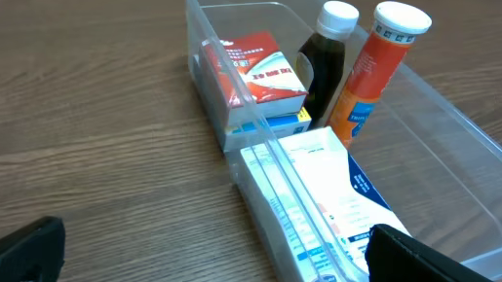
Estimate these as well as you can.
The distance between the lens and the container at pixel 236,6 is 0.344 metres.
Relative to where the gripper currently aims, the container at pixel 236,6 lies 0.023 metres to the right and 0.036 metres up.
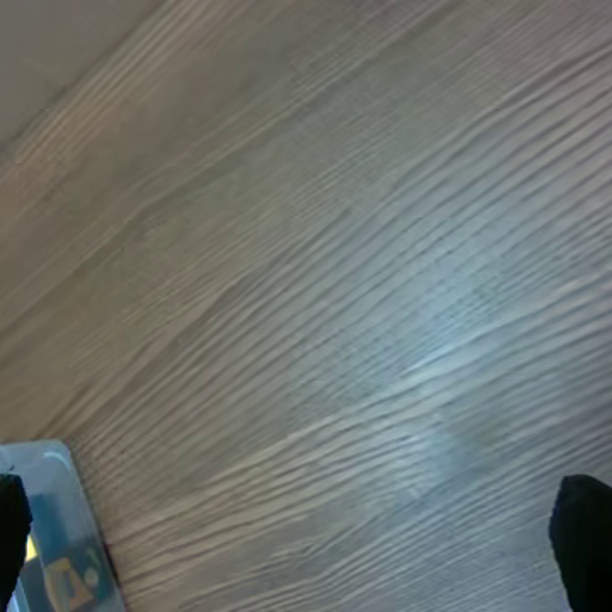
The distance between the lens and the container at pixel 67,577 is 0.403 metres.
Relative to where the gripper currently aims, the container lies 0.160 metres to the left and 0.279 metres down.
